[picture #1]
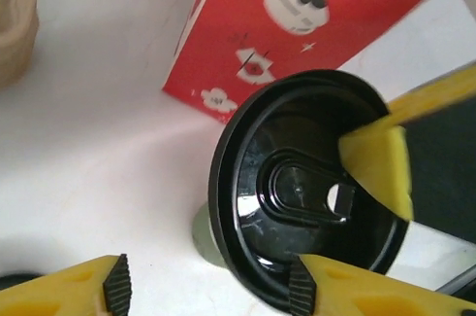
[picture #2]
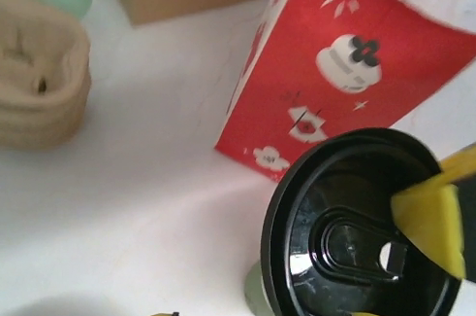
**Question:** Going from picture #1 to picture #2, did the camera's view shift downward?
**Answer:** no

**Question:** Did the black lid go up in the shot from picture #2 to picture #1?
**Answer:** yes

